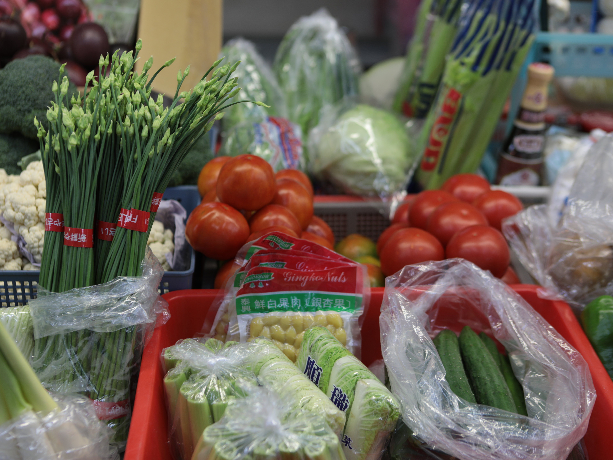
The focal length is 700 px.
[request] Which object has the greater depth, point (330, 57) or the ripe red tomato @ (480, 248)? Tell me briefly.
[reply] point (330, 57)
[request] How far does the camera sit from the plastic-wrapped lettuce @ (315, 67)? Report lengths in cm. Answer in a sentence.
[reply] It's 135.1 cm away.
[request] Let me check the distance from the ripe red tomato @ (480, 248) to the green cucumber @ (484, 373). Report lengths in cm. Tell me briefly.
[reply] 17.7 cm
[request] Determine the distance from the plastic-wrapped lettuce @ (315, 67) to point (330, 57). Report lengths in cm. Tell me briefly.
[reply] 3.3 cm
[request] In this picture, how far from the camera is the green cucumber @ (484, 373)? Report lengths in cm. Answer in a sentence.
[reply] I'd say 71.0 cm.
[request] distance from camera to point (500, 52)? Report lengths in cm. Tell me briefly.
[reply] Approximately 105.8 cm.
